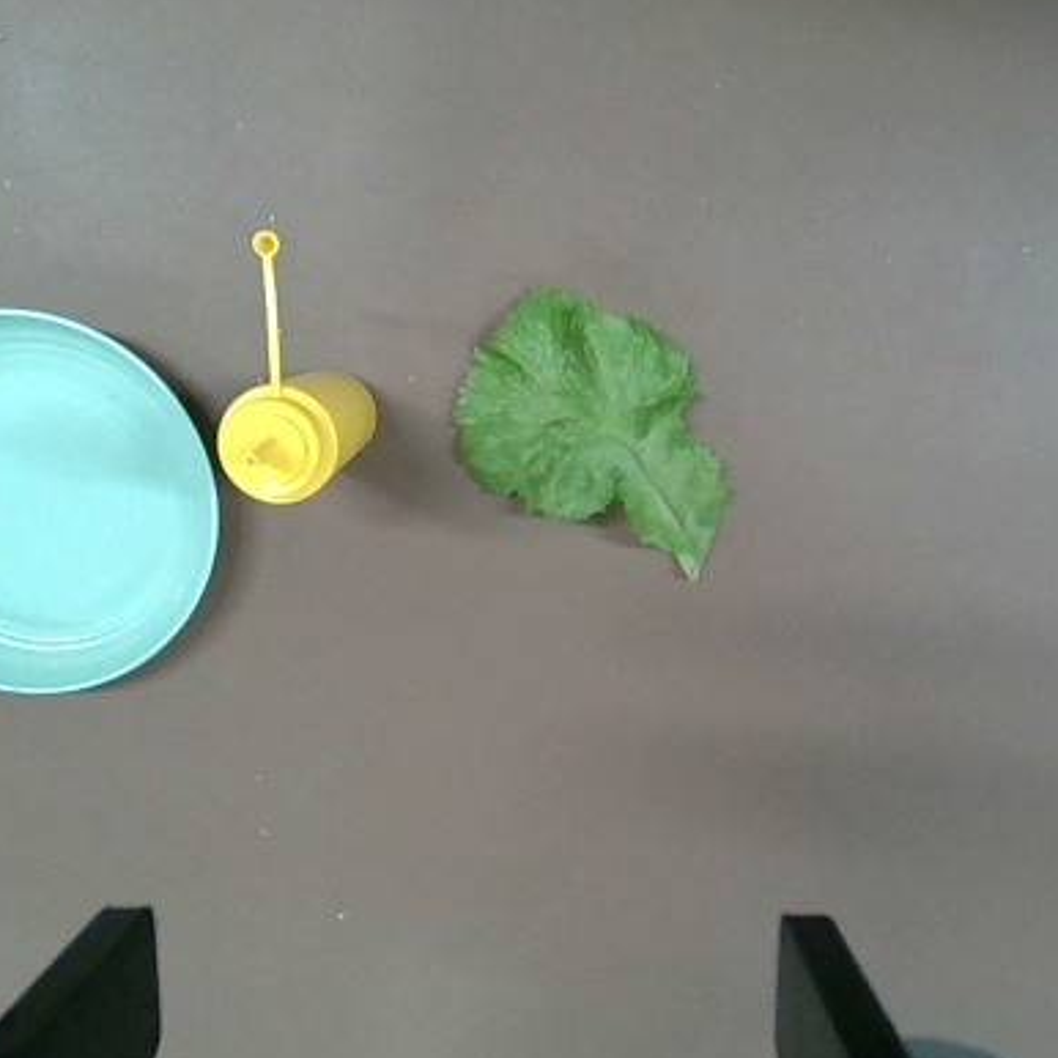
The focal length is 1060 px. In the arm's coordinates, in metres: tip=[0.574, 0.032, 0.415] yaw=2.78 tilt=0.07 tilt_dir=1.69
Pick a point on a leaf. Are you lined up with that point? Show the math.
Leaf: pixel (574, 398)
Going straight down, the gripper lands at: (494, 531)
Offset right in the picture ≈ 0.042 m
Offset up in the picture ≈ 0.070 m
Picture right, in the arm's axes = (cos(yaw), sin(yaw)) = (cos(2.78), sin(2.78)) = (-0.935, 0.354)
Picture up, in the arm's axes = (-sin(yaw), cos(yaw)) = (-0.354, -0.935)
Move = offset right × picture right + offset up × picture up = 0.042 × (-0.935, 0.354) + 0.070 × (-0.354, -0.935) = (-0.064, -0.051) m
Goal = tip + move = (0.574, 0.032) + (-0.064, -0.051) = (0.510, -0.019) m
Length of the move = √((-0.064)² + (-0.051)²) = 0.082 m
Lined up (within 0.02 m)? 0.082 ≥ 0.02, so no
